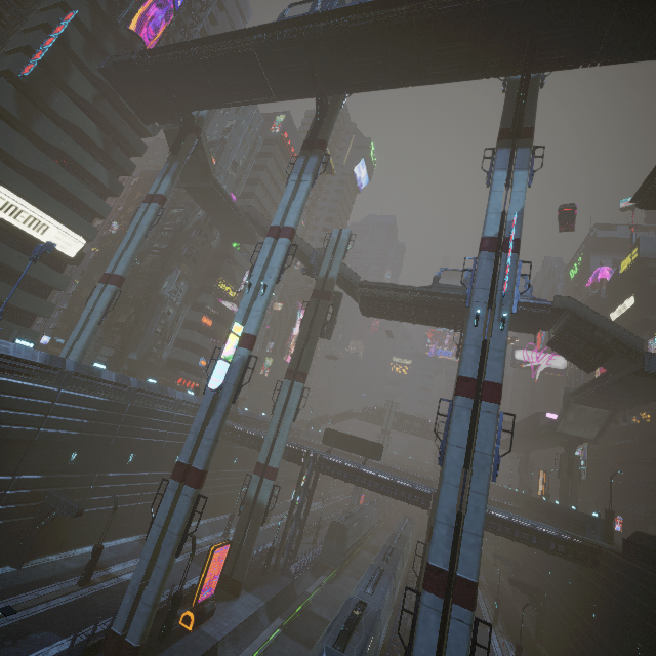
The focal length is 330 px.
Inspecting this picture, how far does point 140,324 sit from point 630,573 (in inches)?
2081

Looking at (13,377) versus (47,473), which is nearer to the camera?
(13,377)

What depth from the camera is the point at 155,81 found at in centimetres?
3203

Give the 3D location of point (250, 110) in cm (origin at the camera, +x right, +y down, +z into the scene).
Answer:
(-1276, -3592, 5409)

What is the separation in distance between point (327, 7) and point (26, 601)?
44.5m

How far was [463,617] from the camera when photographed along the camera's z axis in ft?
46.1

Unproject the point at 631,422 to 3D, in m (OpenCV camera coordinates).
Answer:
(44.97, 14.03, 48.53)

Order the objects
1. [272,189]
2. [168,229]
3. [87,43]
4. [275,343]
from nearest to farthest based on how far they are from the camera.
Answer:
[87,43] → [168,229] → [272,189] → [275,343]

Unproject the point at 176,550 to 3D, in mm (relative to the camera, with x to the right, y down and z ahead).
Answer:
(-8787, 12957, 19062)

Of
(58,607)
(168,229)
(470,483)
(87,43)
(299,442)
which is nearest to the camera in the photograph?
(470,483)

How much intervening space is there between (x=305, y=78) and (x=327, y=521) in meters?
60.3

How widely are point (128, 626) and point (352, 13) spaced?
135 feet

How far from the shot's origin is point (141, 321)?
43.4 metres

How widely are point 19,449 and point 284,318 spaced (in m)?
56.6

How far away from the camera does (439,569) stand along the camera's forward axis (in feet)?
48.8

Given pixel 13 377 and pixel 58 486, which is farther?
pixel 58 486

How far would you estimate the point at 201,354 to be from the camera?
50.4 m

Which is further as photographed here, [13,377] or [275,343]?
[275,343]

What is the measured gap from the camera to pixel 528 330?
3256cm

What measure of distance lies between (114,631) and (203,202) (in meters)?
42.9

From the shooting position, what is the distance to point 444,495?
15.9 metres

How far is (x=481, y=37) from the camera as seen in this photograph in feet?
71.3

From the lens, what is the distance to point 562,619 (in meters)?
32.0
